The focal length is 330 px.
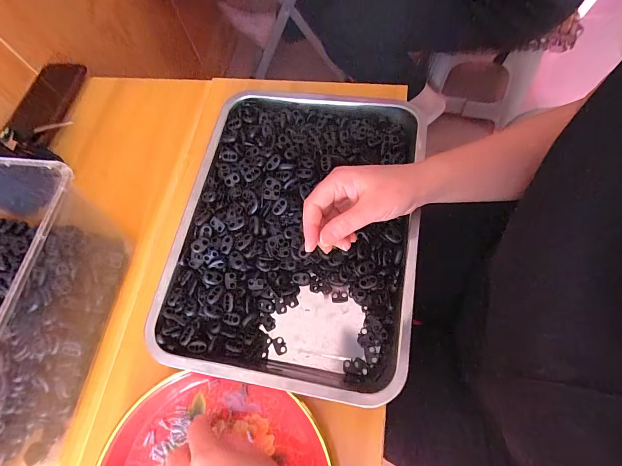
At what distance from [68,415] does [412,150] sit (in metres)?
0.498

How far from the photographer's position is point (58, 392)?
355 millimetres

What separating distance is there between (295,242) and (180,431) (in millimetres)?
225

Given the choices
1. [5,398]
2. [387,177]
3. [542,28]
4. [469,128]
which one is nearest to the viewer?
[387,177]

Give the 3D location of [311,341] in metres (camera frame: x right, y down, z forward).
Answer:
(0.000, 0.117, 0.361)

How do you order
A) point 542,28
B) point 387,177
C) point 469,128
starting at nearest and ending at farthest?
point 387,177 < point 542,28 < point 469,128

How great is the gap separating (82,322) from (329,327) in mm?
276

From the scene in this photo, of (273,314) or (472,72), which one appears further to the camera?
(472,72)

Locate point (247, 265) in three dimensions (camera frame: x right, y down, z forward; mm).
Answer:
(-70, 36, 365)

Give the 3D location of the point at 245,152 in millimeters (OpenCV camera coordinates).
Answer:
(-83, -102, 423)

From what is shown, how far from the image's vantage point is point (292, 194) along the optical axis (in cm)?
37.4

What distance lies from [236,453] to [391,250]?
23.6 centimetres

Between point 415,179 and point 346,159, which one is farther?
point 346,159

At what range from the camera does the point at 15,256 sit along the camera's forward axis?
40.6cm

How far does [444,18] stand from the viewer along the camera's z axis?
87.0 centimetres

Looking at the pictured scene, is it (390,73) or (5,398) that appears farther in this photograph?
(390,73)

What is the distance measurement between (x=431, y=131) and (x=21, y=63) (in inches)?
41.29

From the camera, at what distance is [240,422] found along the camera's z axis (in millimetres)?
335

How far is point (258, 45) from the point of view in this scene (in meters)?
1.444

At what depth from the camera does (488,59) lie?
0.968m

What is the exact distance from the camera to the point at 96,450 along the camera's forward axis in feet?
1.215

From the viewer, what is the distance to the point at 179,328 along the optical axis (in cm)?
34.4

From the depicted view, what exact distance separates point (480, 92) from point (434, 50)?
0.765ft
